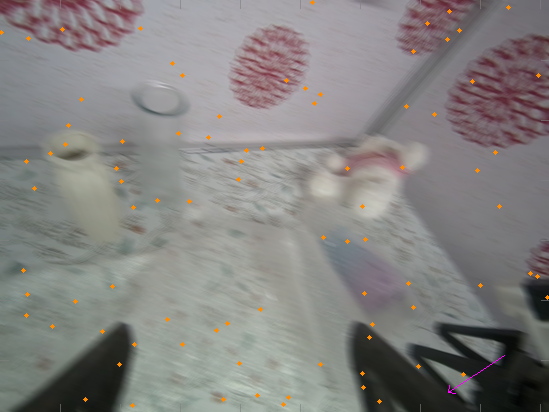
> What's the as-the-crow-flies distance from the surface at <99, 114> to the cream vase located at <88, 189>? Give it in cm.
about 25.1 centimetres
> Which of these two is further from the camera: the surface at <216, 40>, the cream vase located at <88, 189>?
the surface at <216, 40>
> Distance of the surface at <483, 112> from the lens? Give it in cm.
about 62.9 centimetres
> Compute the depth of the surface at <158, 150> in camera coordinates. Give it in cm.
about 31.1 centimetres
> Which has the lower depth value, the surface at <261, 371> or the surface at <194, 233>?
the surface at <261, 371>
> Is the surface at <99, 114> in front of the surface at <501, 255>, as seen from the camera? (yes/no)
yes
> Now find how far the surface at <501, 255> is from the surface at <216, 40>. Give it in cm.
about 78.8 centimetres
